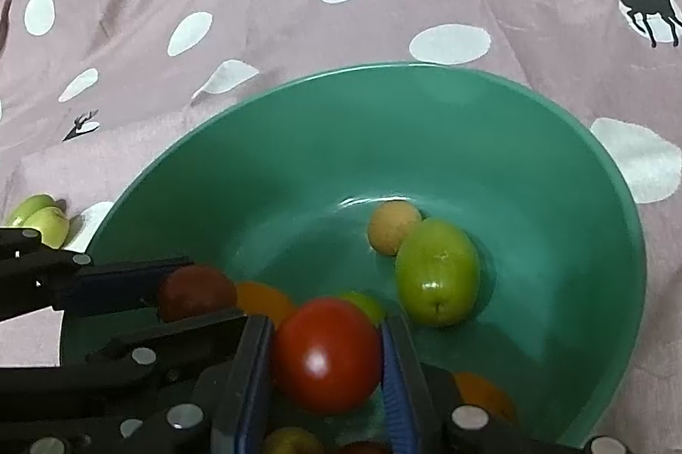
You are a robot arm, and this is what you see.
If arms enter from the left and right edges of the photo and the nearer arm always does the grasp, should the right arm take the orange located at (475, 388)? yes
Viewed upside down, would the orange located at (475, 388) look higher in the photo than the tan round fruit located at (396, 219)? yes
